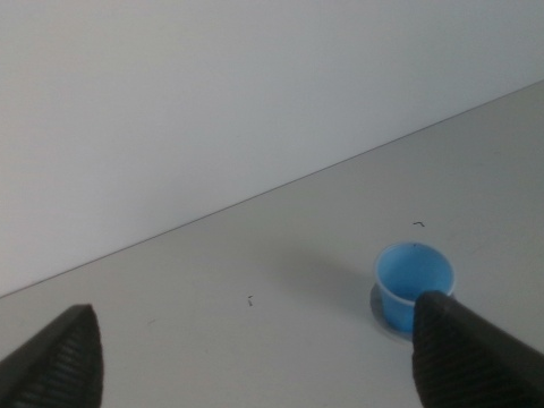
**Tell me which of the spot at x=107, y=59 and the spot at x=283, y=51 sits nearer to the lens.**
spot at x=107, y=59

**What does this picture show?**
A blue cup stands on a plain greyish surface next to a pale wall, with two dark gripper fingers at the bottom edge of the view.

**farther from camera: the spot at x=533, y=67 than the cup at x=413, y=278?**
yep

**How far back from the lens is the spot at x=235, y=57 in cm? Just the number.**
53.8

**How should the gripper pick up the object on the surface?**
Grip it gently by its sides.

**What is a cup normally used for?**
A cup is normally used for holding drinks.

